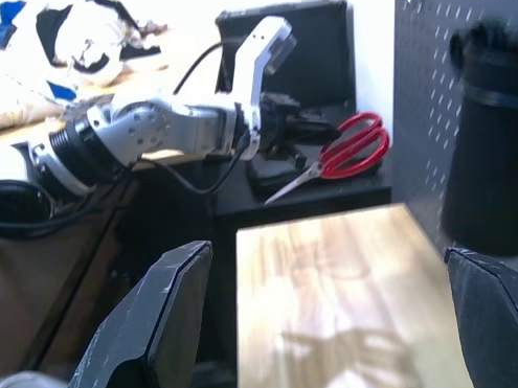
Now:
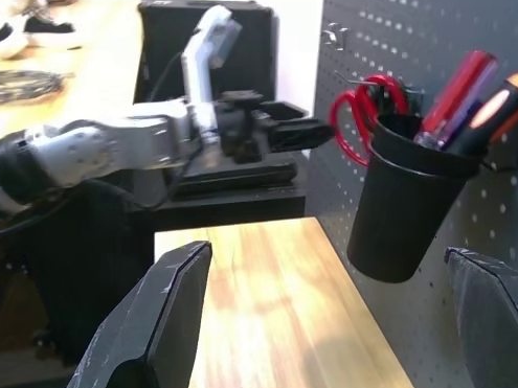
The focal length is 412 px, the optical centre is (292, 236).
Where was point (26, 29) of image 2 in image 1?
[121, 57]
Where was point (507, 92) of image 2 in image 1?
out of view
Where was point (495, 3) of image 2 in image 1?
out of view
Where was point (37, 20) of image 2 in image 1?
[129, 46]
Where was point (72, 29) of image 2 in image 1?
[159, 51]
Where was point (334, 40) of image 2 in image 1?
out of view
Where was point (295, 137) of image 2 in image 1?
moved
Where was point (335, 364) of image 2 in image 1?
[435, 365]
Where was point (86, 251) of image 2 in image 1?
hidden
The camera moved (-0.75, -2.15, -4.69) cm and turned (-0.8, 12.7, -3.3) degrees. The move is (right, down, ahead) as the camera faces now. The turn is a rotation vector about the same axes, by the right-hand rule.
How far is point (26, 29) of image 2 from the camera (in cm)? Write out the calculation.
Same point in image 1: (121, 57)
Lens distortion: small
Corrected for the turn = (121, 57) rotated by (0.8, -12.7, 3.3) degrees = (12, 13)
Disparity in y = 13 - 29 = -16 px
Pixels from centre = 13 - 236 = -223 px
Depth = (focal length · move down - pixels from centre · move ahead) / disparity = (412 · (-2.15) - (-223) · (-4.69)) / (-16) = (-885.8 - 1045.87) / (-16) = -1931.67 / (-16) = 120.7 cm
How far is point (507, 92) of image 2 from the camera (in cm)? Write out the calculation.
Same point in image 1: out of view, so can't triangulate
Estimated depth ≈ 26.8 cm
